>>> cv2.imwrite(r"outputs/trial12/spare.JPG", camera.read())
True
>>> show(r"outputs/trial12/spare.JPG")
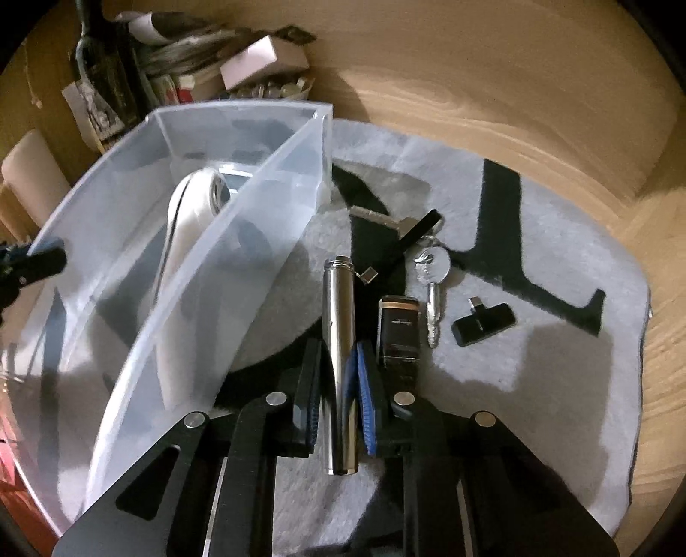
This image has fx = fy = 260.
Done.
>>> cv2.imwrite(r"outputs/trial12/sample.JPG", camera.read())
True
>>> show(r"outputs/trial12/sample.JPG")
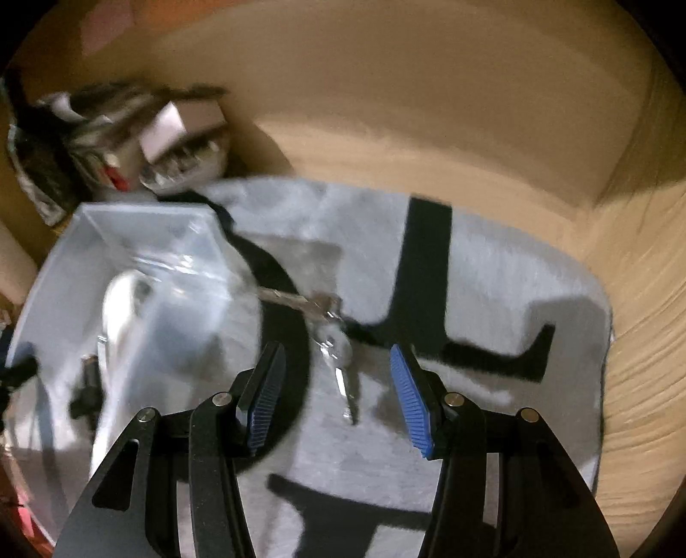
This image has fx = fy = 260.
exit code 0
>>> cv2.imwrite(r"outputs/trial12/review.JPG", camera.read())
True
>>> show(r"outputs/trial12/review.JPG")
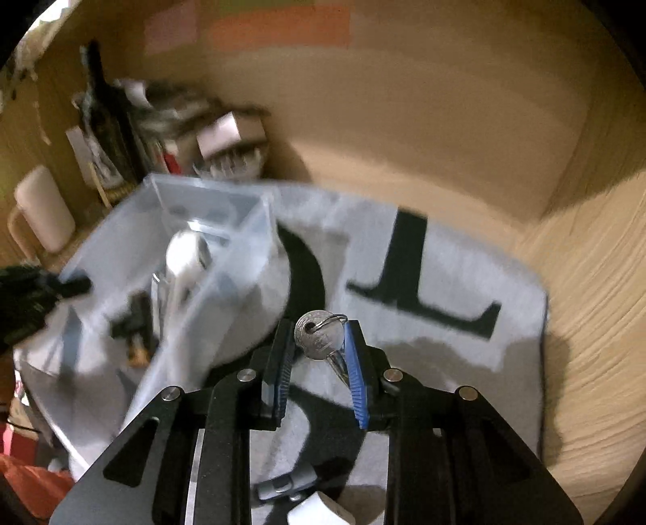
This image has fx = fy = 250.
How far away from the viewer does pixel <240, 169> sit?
Maybe 31.5 centimeters.
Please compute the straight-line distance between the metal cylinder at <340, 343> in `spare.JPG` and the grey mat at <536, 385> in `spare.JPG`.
About 12.9 centimeters, straight-line.
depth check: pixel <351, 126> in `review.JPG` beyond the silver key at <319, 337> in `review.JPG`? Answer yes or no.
Yes
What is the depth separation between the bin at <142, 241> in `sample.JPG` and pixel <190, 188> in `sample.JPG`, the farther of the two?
5.7 centimeters behind.
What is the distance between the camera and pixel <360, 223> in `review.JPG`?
That's 30.6 centimeters.
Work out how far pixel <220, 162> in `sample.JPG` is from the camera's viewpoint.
The camera is 24.5 centimeters from pixel <220, 162> in `sample.JPG`.
